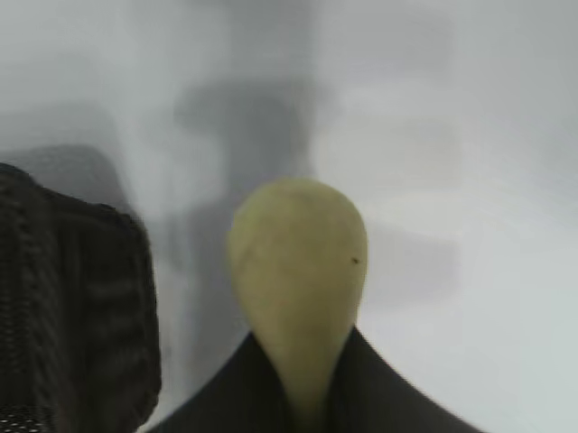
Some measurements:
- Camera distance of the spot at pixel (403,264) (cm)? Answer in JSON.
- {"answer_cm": 25.3}
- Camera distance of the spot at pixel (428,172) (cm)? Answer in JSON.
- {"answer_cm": 25.1}
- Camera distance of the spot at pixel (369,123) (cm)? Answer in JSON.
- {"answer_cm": 26.2}
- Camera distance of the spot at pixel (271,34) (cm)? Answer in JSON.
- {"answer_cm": 28.5}
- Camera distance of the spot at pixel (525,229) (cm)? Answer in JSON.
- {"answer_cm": 23.4}
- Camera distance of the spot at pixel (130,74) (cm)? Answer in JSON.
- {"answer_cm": 31.8}
